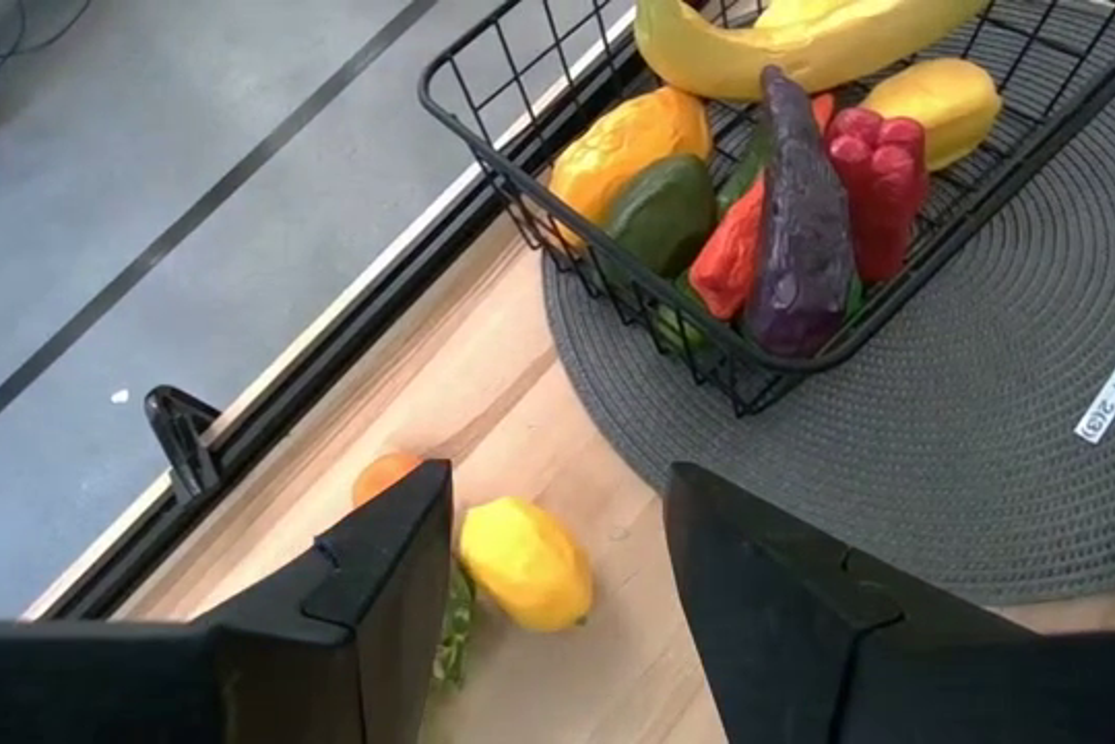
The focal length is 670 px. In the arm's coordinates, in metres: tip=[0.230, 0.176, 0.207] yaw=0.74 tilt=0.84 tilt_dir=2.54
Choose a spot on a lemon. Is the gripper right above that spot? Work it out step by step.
Lemon: pixel (525, 563)
Where the gripper would land: (654, 632)
Gap right in the picture: about -0.049 m
Gap up in the picture: about 0.025 m
Picture right, in the arm's axes = (cos(yaw), sin(yaw)) = (cos(0.74), sin(0.74)) = (0.738, 0.674)
Picture up, in the arm's axes = (-sin(yaw), cos(yaw)) = (-0.674, 0.738)
Move = gap right * picture right + gap up * picture up = -0.049 * (0.738, 0.674) + 0.025 * (-0.674, 0.738) = (-0.053, -0.015) m
Target = tip + move = (0.230, 0.176) + (-0.053, -0.015) = (0.177, 0.161) m
Distance to move = sqrt((-0.053)^2 + (-0.015)^2) = 0.055 m
Lined up (within 0.02 m)? 0.055 >= 0.02, so no
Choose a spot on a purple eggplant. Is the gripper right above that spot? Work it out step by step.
Purple eggplant: pixel (800, 197)
Where the gripper would land: (654, 632)
Gap right in the picture: about 0.079 m
Gap up in the picture: about 0.155 m
Picture right, in the arm's axes = (cos(yaw), sin(yaw)) = (cos(0.74), sin(0.74)) = (0.738, 0.674)
Picture up, in the arm's axes = (-sin(yaw), cos(yaw)) = (-0.674, 0.738)
Move = gap right * picture right + gap up * picture up = 0.079 * (0.738, 0.674) + 0.155 * (-0.674, 0.738) = (-0.046, 0.168) m
Target = tip + move = (0.230, 0.176) + (-0.046, 0.168) = (0.184, 0.344) m
Distance to move = sqrt((-0.046)^2 + 0.168^2) = 0.174 m
Lined up (within 0.02 m)? 0.174 >= 0.02, so no
